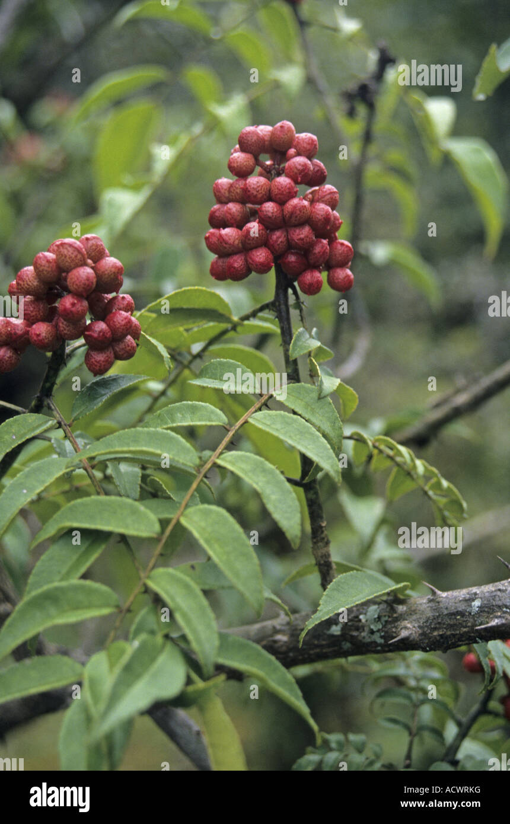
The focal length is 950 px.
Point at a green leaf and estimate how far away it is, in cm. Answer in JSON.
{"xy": [102, 519], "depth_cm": 23.7}
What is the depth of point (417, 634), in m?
0.271
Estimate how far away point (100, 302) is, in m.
0.271
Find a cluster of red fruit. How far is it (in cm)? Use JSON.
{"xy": [277, 213], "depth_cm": 27.9}
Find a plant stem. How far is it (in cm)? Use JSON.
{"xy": [306, 464], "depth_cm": 28.3}
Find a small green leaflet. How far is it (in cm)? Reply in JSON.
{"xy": [350, 595], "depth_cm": 26.3}
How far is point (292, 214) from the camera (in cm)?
27.7
